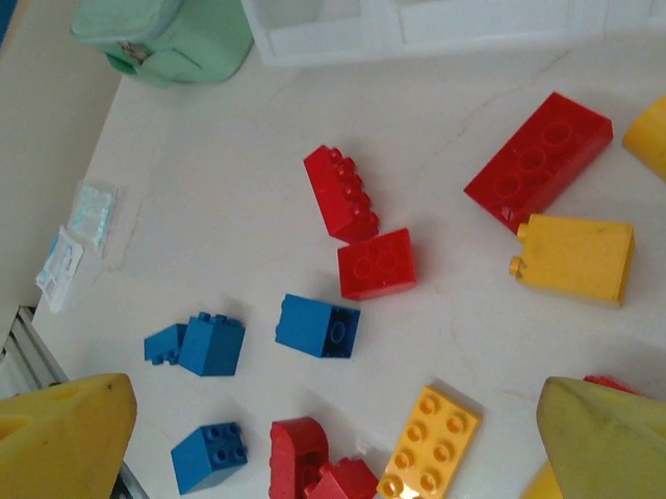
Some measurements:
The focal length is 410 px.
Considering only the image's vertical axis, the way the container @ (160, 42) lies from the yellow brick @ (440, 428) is up.
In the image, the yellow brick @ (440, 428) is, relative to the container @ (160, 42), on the right.
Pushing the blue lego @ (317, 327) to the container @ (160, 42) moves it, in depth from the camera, farther
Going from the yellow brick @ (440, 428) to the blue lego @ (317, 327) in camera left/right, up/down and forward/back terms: 63 mm to the left, 45 mm up and 34 mm forward.
